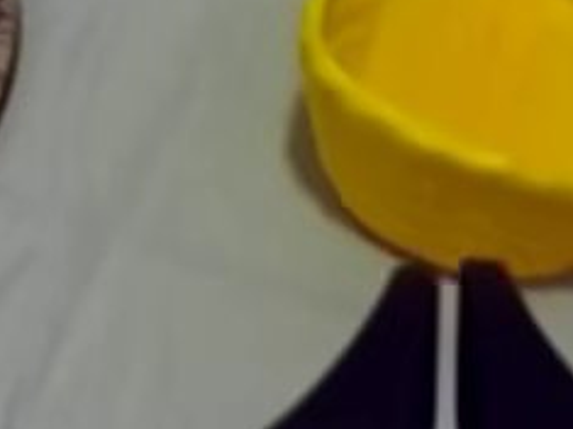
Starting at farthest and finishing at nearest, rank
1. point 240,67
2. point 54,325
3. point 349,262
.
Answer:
point 240,67 → point 349,262 → point 54,325

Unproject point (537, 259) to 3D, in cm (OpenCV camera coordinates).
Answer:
(10.5, 2.0, 38.8)

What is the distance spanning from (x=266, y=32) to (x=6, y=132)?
140mm

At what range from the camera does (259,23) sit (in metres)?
0.48

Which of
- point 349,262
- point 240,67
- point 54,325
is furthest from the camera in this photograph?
point 240,67

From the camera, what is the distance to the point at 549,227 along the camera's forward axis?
0.35m

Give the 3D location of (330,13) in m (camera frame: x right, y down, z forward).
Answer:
(0.017, -0.082, 0.383)

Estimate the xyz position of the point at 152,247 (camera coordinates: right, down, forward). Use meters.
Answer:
(-0.059, 0.015, 0.413)

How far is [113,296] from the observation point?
40.0cm

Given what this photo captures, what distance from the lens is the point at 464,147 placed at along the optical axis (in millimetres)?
325

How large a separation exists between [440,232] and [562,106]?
0.13m

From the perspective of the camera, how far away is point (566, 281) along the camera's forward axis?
424mm

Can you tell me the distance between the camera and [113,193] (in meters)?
0.42

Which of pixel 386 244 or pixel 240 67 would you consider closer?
pixel 386 244

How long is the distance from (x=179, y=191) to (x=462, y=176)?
0.14 m

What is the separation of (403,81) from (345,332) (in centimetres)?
13.6

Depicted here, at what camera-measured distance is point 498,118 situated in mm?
462

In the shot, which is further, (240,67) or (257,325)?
(240,67)

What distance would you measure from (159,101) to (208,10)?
0.06 m

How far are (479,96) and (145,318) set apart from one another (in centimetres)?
20.0

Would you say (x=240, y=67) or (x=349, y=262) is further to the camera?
(x=240, y=67)

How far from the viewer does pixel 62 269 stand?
1.322 ft

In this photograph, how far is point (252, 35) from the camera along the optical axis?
47.3 centimetres
